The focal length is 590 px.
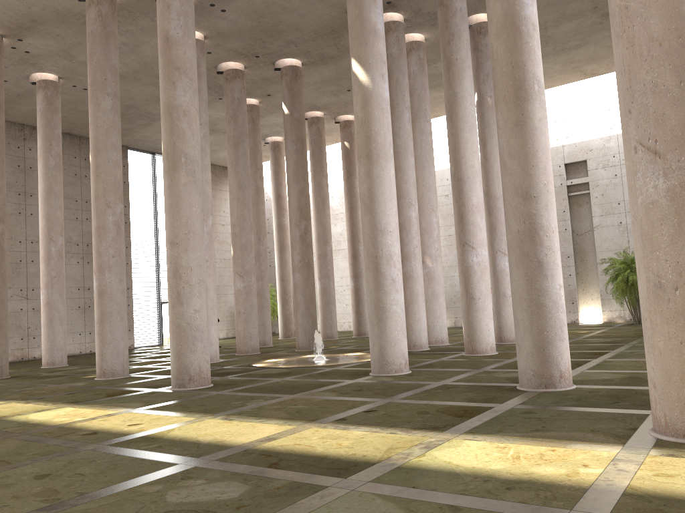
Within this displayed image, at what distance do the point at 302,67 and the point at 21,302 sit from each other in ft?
51.8

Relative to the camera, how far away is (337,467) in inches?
214

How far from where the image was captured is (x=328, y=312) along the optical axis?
87.6 ft

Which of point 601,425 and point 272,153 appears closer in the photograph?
point 601,425

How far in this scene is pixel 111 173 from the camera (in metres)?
15.6

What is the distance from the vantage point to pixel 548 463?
513cm

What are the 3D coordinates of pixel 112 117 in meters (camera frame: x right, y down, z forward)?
(-6.11, -3.69, 15.77)

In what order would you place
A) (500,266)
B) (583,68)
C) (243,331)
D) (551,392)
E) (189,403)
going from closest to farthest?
(551,392) < (189,403) < (500,266) < (243,331) < (583,68)

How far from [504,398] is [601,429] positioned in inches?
92.3

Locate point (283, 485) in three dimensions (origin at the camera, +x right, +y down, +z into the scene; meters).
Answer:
(-0.49, 1.93, 4.98)

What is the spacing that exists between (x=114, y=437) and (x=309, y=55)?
1677cm

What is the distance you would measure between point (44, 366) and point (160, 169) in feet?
49.3

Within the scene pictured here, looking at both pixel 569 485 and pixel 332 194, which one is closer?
pixel 569 485

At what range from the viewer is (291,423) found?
771 centimetres

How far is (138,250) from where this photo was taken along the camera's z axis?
31170 mm

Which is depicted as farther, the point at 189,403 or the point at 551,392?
the point at 189,403

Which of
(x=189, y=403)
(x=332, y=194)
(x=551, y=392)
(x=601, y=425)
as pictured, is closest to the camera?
(x=601, y=425)

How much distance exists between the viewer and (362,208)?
12678 mm

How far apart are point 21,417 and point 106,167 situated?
7.72 m

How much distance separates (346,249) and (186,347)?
2264 cm

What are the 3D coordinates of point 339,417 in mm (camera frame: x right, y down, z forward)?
(-40, 2147, 7917)

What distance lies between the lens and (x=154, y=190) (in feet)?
106

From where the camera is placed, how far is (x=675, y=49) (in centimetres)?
574
